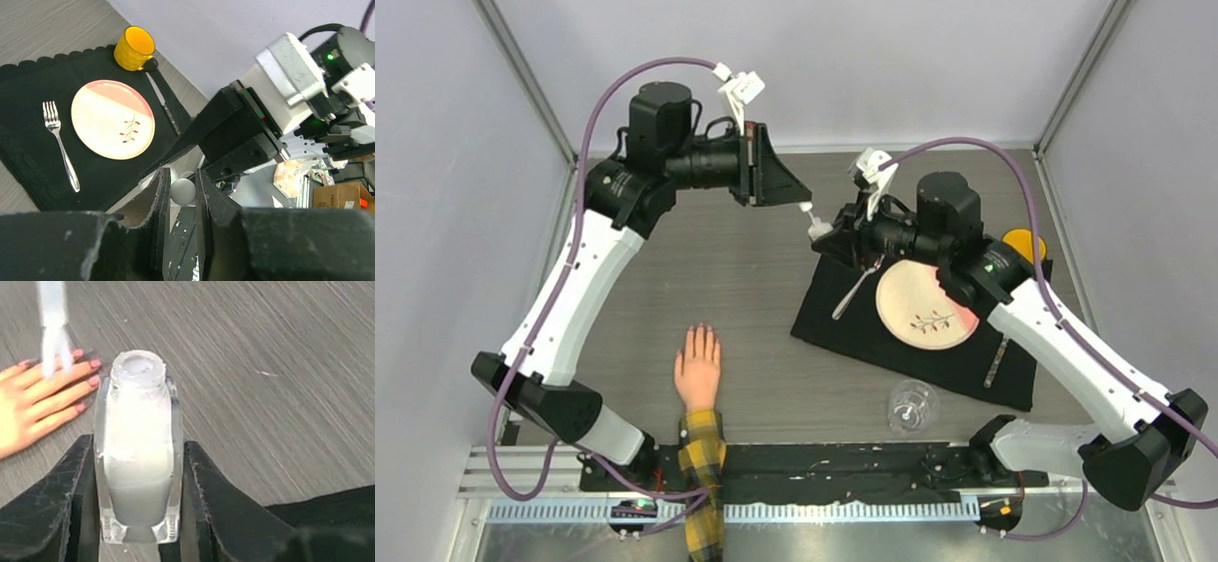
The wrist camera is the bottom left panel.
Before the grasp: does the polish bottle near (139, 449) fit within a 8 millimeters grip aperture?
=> No
